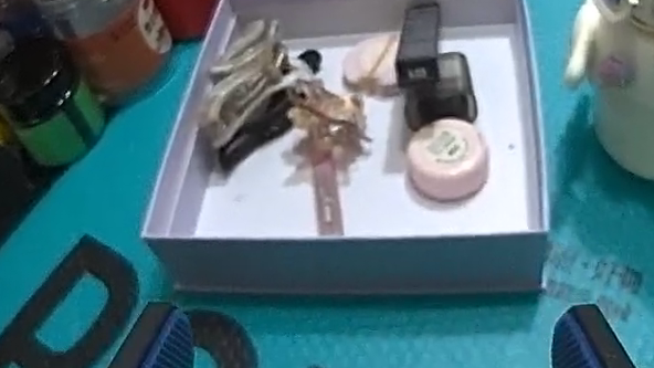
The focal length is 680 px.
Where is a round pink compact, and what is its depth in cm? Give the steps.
Location: (451, 163)
Edge pixels: (444, 118), (451, 201)
Apparent span = sqrt((451 - 444)^2 + (201 - 118)^2) = 83 px
Real span ≈ 5.2 cm
Distance = focal length * real span / apparent span = 680 * 5.2 / 83 = 42.6 cm
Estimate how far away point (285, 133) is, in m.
0.466
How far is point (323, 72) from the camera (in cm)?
50.0
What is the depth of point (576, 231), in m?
0.383
